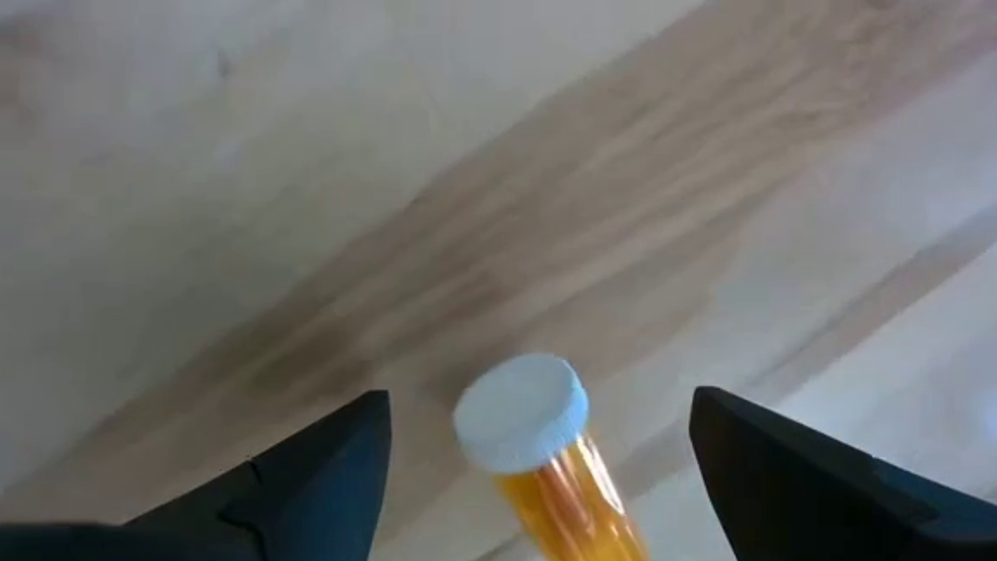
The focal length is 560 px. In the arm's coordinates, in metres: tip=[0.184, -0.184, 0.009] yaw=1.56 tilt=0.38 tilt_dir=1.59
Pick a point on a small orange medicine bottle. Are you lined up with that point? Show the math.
Small orange medicine bottle: pixel (521, 414)
Going straight down, the gripper lands at: (542, 414)
Offset right in the image ≈ -0.005 m
Offset up in the image ≈ 0.001 m
Image right, in the arm's axes = (cos(yaw), sin(yaw)) = (cos(1.56), sin(1.56)) = (0.011, 1.000)
Image up, in the arm's axes = (-sin(yaw), cos(yaw)) = (-1.000, 0.011)
Move = offset right * image right + offset up * image up = -0.005 * (0.011, 1.000) + 0.001 * (-1.000, 0.011) = (-0.001, -0.005) m
New position = tip + move = (0.184, -0.184) + (-0.001, -0.005) = (0.183, -0.189) m
Distance to move = sqrt((-0.001)^2 + (-0.005)^2) = 0.005 m
Lined up (within 0.02 m)? 0.005 < 0.02, so yes
